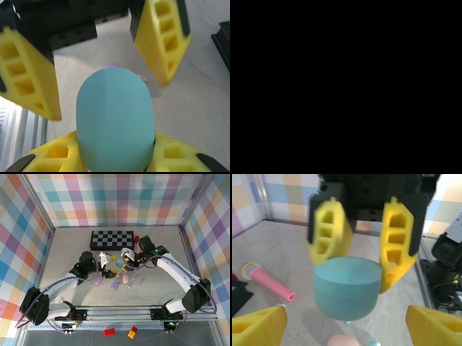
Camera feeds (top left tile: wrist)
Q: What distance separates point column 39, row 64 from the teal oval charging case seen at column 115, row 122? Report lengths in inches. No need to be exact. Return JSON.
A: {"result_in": 3}
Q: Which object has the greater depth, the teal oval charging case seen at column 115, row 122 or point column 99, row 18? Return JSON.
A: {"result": "point column 99, row 18"}
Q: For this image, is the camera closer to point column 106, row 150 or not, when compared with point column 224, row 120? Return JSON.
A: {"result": true}
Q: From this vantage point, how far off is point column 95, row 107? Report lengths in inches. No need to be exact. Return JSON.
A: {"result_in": 3}
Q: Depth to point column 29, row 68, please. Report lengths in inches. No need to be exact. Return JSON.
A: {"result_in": 3}
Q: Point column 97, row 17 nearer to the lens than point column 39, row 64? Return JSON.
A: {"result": false}
